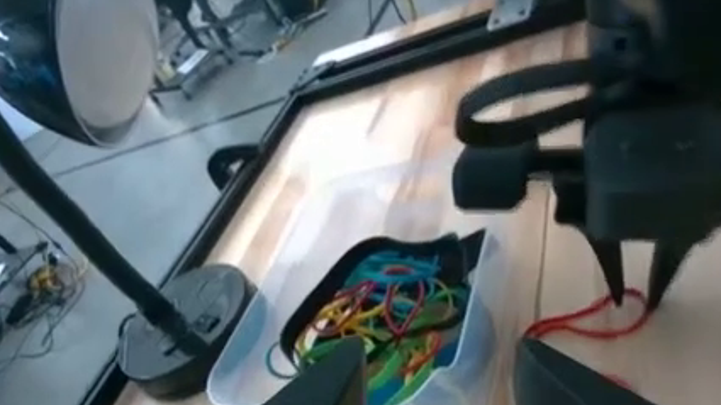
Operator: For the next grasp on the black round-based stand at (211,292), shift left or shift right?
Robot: left
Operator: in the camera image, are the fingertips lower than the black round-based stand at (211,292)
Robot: yes
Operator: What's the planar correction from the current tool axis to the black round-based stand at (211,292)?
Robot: 16.6 cm to the left, 12.6 cm down
